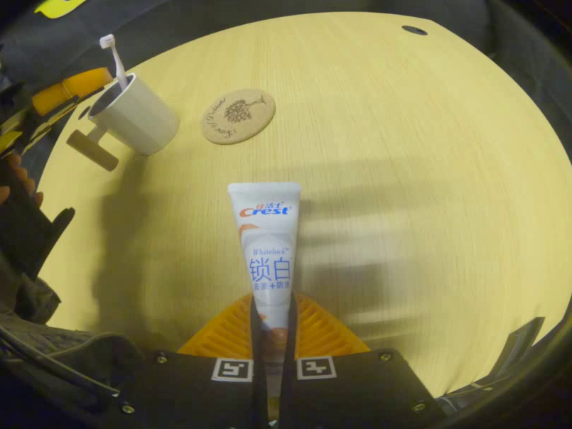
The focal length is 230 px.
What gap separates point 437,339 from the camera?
0.412 feet

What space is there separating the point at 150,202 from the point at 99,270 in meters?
0.12

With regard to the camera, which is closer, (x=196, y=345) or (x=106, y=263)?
(x=196, y=345)

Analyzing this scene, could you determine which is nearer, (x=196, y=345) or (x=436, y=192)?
(x=196, y=345)

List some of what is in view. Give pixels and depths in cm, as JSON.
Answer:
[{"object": "round coaster", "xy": [237, 116], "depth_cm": 21.7}, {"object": "desk", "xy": [421, 157], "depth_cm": 17.3}, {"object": "white cup", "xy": [134, 114], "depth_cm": 17.3}, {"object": "toothpaste", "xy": [266, 242], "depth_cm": 12.7}]

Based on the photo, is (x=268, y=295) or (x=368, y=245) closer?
(x=268, y=295)

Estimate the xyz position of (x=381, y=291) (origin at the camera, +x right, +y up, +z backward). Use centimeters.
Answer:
(7.1, -6.4, -14.7)

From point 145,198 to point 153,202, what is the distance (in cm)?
1.6

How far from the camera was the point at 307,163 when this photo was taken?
18.9cm

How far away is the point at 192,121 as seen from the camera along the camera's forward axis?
0.23 meters

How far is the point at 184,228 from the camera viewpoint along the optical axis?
0.19 metres

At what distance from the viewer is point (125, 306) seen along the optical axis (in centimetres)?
17.8

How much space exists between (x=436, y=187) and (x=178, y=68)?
450 millimetres

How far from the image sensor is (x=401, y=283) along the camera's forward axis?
5.76 inches

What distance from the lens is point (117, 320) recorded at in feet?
0.57

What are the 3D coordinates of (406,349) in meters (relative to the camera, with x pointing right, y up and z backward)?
(0.095, -0.119, -0.129)

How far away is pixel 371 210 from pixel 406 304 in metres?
0.09

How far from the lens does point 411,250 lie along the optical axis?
0.498 ft
